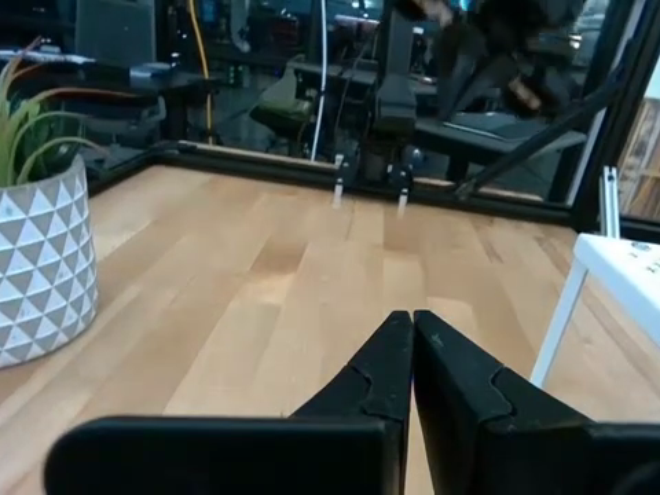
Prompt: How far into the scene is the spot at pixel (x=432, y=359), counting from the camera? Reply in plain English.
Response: Depth: 0.080 metres.

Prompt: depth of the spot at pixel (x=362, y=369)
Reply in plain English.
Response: Looks like 0.073 metres.

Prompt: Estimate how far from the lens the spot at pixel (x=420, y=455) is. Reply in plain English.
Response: Approximately 0.285 metres.

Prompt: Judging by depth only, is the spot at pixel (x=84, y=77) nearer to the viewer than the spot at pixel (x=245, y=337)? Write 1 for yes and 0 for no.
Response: 0

